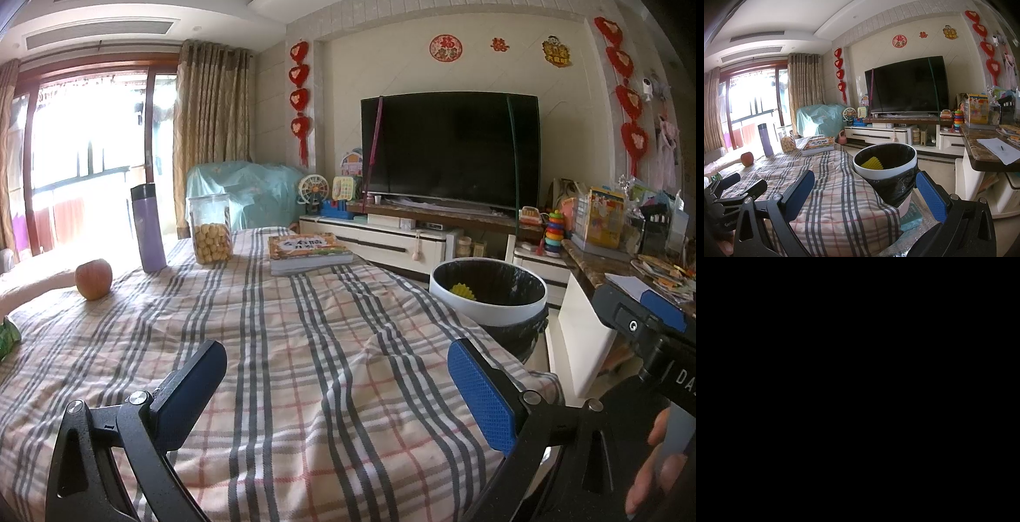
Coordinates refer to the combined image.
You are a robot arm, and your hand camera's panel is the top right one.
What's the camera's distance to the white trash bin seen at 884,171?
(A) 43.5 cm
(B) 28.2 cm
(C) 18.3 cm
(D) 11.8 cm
B
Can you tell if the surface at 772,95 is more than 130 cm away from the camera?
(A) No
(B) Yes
B
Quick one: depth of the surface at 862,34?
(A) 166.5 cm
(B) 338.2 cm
A
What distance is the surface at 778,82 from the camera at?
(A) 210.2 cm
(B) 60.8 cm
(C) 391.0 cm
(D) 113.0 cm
A
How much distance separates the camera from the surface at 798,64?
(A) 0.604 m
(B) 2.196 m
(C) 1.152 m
B
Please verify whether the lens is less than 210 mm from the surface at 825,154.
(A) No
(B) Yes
A
